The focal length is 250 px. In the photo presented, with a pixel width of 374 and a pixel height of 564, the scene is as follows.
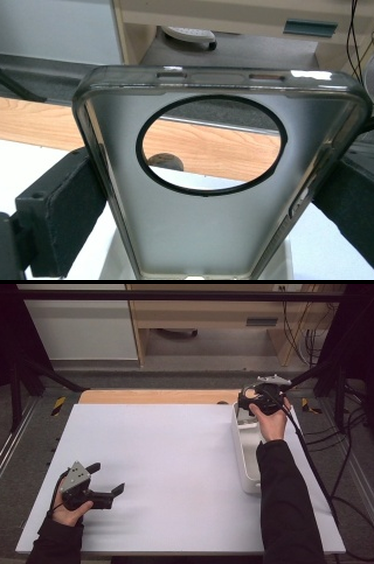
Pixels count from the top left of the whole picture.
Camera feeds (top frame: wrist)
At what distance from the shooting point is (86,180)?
8.0 centimetres

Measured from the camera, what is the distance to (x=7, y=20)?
1344mm

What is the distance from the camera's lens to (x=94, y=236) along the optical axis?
0.761 ft

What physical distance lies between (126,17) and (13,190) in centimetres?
120.3

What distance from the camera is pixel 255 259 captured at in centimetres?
13.0

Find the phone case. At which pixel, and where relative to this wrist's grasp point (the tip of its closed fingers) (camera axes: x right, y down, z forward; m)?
(215, 233), offset (0.003, 0.033, -0.007)

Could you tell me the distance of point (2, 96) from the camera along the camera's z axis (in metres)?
1.40

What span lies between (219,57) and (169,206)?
5.606 ft

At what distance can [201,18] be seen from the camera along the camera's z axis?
47.18 inches

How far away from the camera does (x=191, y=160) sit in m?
0.31

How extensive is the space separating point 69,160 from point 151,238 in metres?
0.05

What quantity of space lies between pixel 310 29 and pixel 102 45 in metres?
1.04

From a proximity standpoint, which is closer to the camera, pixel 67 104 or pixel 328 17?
pixel 328 17

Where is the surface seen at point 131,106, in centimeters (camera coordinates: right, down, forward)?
(-1.4, -0.8, 6.3)

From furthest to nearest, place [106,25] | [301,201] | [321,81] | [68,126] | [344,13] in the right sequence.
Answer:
[106,25]
[344,13]
[68,126]
[301,201]
[321,81]

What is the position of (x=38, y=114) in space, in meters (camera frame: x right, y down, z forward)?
(-0.219, -0.037, 0.375)

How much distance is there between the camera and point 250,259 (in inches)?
5.13

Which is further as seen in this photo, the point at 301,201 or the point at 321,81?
the point at 301,201
